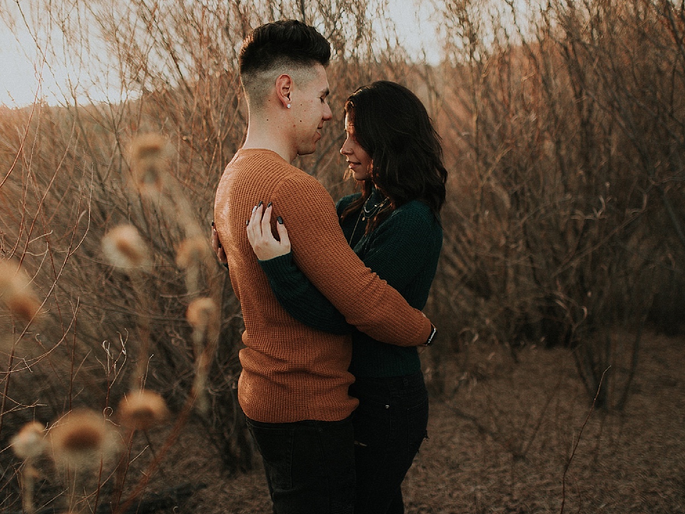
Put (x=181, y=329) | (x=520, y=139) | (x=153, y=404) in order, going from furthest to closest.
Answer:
(x=520, y=139) > (x=181, y=329) > (x=153, y=404)

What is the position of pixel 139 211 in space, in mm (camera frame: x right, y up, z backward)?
(-984, 221, -2784)

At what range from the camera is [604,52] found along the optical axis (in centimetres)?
330

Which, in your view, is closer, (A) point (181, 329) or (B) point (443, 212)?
(A) point (181, 329)

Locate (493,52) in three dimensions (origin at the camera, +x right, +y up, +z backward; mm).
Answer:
(1034, 1393, -3813)

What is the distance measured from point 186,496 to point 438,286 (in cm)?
228

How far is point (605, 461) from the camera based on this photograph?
3329 millimetres

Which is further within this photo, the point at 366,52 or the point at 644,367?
the point at 644,367

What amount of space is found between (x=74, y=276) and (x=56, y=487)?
1.24 metres

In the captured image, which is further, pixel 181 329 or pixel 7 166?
pixel 181 329

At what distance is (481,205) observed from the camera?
4.19 metres

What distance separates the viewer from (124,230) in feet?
9.00

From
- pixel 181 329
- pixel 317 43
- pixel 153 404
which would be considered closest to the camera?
pixel 317 43

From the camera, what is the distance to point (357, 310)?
133 cm

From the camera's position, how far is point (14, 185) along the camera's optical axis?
2.55 meters

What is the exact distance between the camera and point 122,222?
2786 mm

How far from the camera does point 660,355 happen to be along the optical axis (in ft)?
15.4

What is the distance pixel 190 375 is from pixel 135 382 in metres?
0.38

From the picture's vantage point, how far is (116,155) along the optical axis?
2721 millimetres

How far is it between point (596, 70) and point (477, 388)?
2.45 metres

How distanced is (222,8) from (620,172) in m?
2.83

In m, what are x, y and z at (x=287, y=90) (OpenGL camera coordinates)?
(-0.14, 0.43, -1.47)

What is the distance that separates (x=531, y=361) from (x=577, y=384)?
19.0 inches
